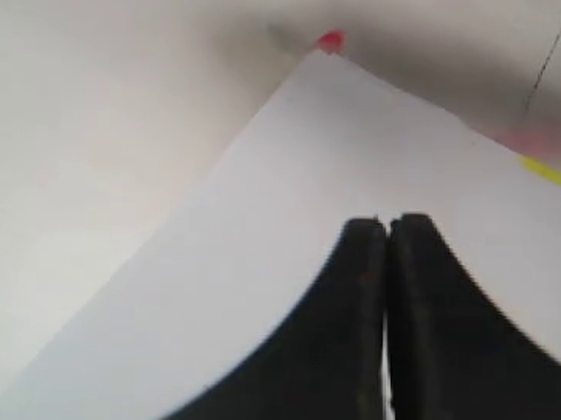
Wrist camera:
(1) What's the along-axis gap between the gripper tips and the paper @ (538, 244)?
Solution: around 230 millimetres
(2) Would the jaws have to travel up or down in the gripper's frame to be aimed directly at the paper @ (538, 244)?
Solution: down
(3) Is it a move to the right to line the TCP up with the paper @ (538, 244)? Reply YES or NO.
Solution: YES
